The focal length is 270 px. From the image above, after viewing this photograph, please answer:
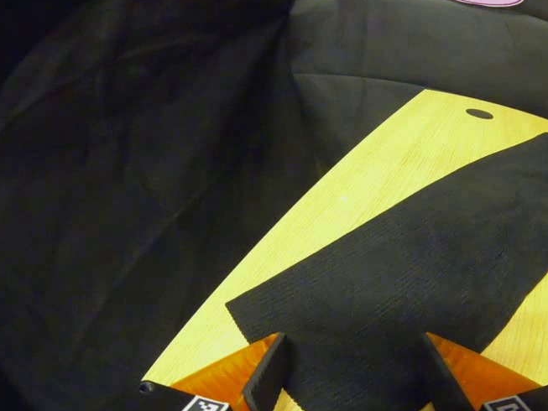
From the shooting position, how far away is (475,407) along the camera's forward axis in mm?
41

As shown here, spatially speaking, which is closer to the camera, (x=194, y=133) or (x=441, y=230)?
(x=441, y=230)

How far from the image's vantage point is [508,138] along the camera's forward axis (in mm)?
248

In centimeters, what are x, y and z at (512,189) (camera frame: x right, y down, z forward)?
(20.9, -2.4, 16.8)

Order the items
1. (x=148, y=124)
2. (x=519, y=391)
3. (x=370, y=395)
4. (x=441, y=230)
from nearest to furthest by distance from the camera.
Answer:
(x=519, y=391) → (x=370, y=395) → (x=441, y=230) → (x=148, y=124)

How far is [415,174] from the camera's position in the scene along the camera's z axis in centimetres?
21.4

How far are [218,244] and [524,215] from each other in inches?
23.45

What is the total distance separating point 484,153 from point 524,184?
0.069m

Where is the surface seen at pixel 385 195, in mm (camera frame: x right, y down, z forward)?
(87, -10, 197)

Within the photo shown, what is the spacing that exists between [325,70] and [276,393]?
2.759ft

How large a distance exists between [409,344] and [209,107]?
0.581 m

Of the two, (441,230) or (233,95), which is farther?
(233,95)

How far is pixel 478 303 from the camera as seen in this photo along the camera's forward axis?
0.106 meters

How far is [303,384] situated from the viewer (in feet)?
0.333

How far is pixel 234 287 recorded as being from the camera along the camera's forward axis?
0.161 meters

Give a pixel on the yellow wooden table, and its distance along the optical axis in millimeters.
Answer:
(396, 172), 221 millimeters

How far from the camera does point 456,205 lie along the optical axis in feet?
0.558

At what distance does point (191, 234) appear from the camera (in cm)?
55.7
